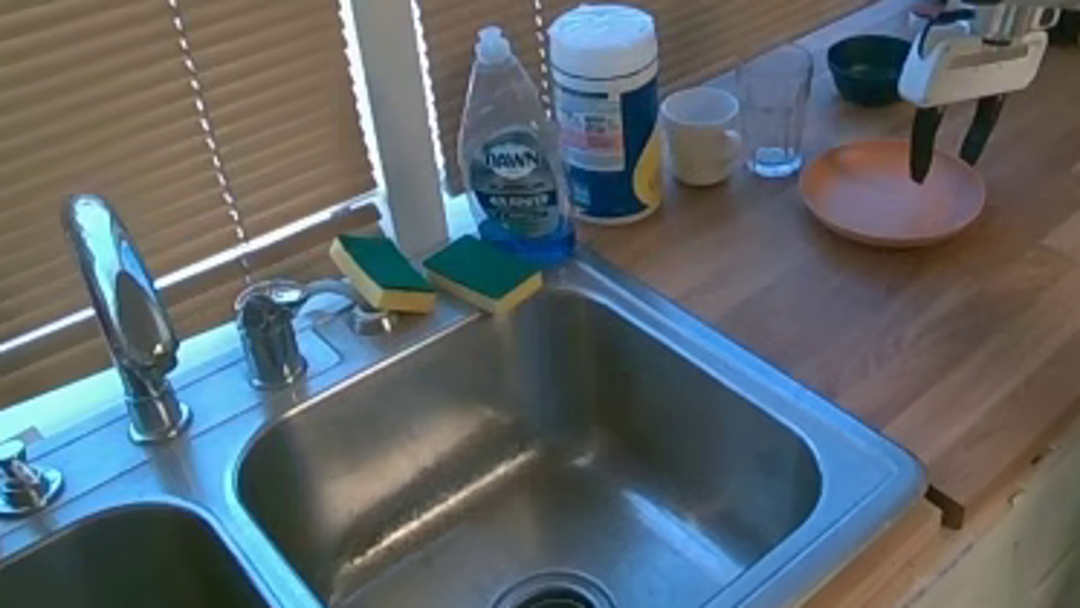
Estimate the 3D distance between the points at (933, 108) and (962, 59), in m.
0.057
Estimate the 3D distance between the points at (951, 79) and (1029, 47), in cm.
13.0
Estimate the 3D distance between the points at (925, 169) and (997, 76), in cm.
12.3
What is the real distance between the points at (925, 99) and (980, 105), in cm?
13.8
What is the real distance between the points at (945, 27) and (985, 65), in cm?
7.9
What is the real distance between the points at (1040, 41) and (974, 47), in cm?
11.2
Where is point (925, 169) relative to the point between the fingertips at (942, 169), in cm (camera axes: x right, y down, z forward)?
-2.7, -0.1, -4.4
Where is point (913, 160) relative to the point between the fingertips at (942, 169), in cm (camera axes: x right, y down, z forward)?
-3.8, -1.0, -3.6
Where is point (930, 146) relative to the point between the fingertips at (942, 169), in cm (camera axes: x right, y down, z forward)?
-2.4, -2.5, -5.7
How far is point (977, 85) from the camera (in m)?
1.196
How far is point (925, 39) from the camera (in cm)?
112.7
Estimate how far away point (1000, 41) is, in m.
1.170
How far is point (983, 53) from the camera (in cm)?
118.2
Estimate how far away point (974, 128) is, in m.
1.268
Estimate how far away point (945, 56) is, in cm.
113.6
